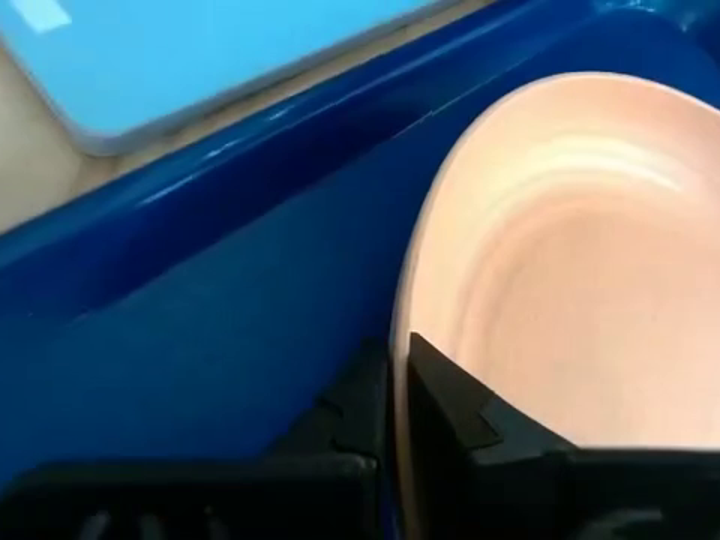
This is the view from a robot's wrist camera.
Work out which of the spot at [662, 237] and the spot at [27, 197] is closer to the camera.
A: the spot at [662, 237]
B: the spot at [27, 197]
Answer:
B
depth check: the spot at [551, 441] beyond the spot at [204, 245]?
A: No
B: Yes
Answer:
A
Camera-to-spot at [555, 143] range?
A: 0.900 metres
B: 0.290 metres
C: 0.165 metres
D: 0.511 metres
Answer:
C
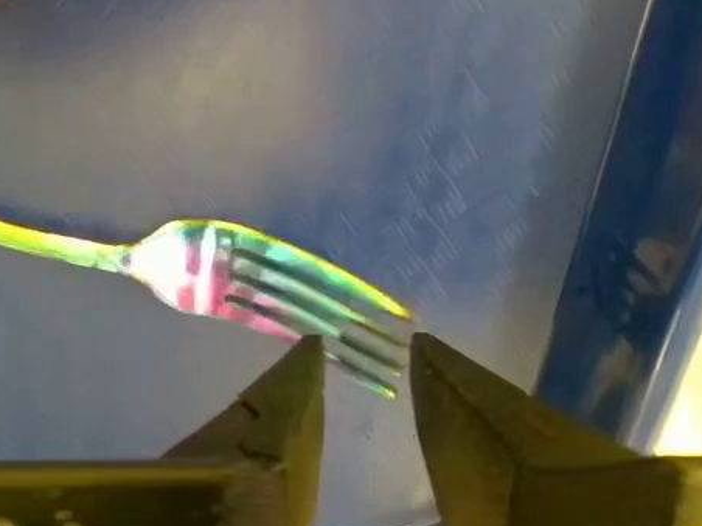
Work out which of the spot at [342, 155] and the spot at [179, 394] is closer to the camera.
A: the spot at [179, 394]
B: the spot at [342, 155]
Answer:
B
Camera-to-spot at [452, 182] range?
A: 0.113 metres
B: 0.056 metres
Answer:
A
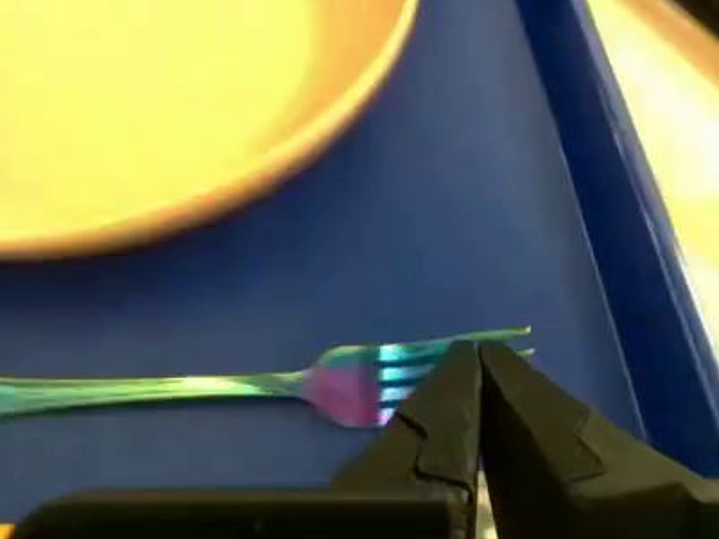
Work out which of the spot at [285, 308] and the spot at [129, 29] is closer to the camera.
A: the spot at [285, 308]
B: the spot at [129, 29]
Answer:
A
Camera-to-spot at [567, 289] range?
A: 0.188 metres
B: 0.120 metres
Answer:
A
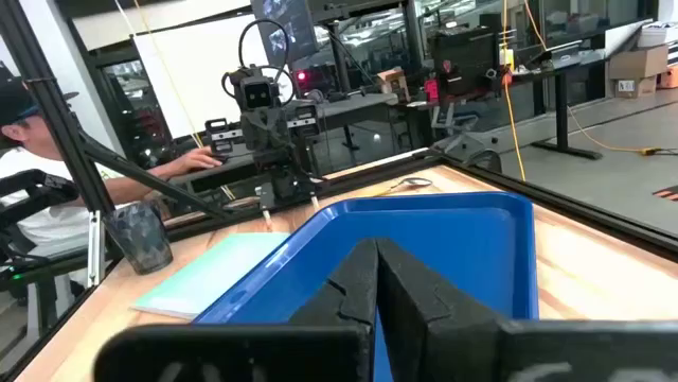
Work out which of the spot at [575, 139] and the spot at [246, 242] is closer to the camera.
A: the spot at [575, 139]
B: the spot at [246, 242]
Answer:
B
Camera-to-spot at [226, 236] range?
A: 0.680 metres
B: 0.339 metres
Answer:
A
